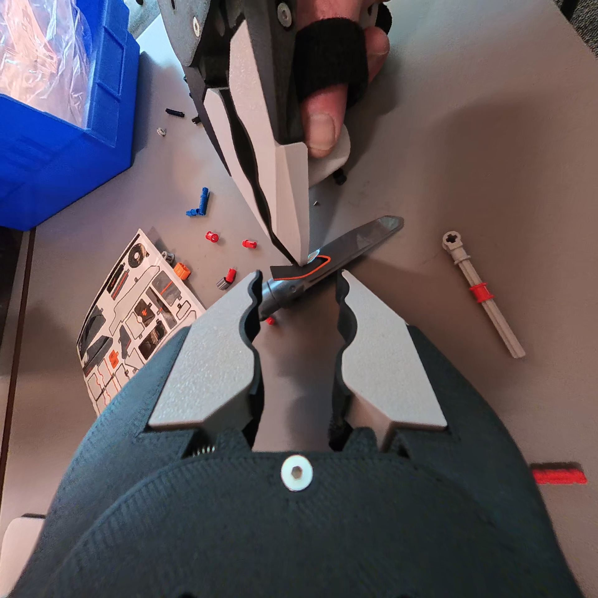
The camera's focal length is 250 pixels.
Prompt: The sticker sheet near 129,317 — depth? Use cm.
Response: 22.6 cm

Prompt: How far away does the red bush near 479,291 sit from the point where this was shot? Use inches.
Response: 4.6 in

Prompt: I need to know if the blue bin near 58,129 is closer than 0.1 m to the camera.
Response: No

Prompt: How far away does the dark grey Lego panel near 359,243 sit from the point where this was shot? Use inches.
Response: 5.7 in

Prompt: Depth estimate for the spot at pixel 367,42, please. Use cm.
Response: 12.6 cm

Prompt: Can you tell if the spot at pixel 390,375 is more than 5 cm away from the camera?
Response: Yes

